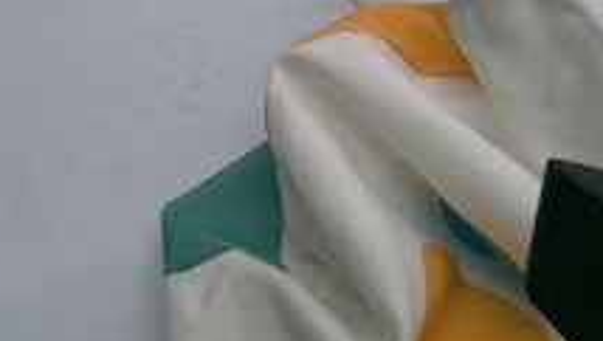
depth to the bag located at (438, 280): 186 millimeters
depth to the spot at pixel (173, 147): 271 millimeters
depth to the spot at pixel (164, 43): 342 millimeters
depth to the spot at pixel (412, 71): 233 millimeters
depth to the spot at pixel (469, 190): 189 millimeters
depth to the spot at pixel (480, 69): 207 millimeters
depth to the spot at pixel (384, 153): 207 millimeters
